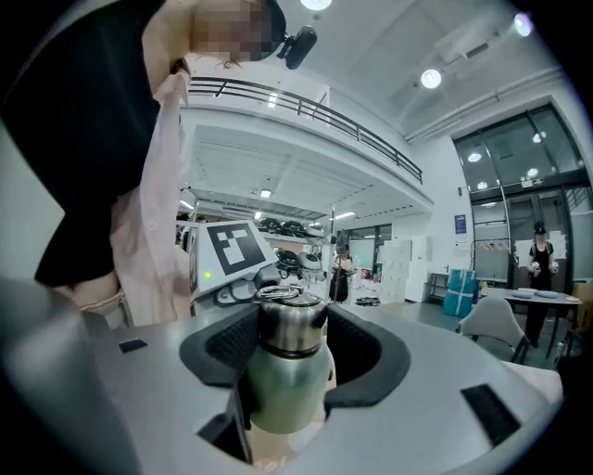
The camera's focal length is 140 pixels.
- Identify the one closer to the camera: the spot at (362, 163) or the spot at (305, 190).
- In the comparison between the spot at (362, 163) and the spot at (305, 190), the closer to the camera is the spot at (362, 163).
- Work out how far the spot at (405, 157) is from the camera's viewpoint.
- The depth of the spot at (405, 157) is 2.85 m.
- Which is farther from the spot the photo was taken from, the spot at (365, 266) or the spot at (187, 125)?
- Of the spot at (365, 266) and the spot at (187, 125), the one farther from the camera is the spot at (365, 266).
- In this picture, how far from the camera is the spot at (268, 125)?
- From the viewpoint of this photo, the spot at (268, 125) is 1.63 m away.
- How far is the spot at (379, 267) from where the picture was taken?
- From the look of it, the spot at (379, 267) is 4.51 m from the camera.
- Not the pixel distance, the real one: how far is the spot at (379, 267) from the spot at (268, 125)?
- The segment joining the spot at (379, 267) and the spot at (268, 125) has a length of 5.22 m.
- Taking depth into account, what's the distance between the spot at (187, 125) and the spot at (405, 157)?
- The spot at (405, 157) lies at a distance from the spot at (187, 125) of about 4.69 m.
